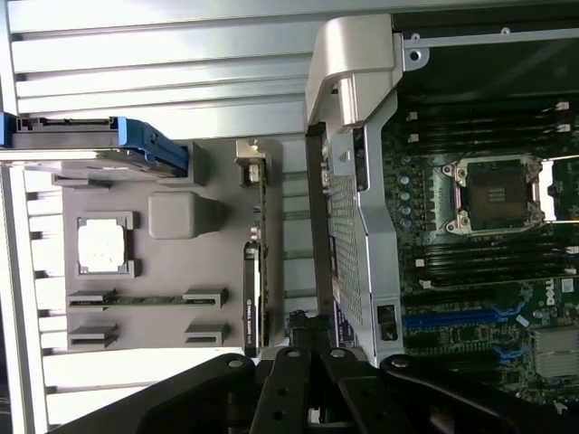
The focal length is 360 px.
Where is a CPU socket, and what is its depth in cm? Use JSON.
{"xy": [495, 189], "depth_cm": 34.2}
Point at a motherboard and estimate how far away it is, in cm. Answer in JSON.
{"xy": [481, 175], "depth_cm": 34.2}
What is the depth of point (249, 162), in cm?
26.0
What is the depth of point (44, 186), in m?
0.36
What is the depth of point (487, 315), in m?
0.34
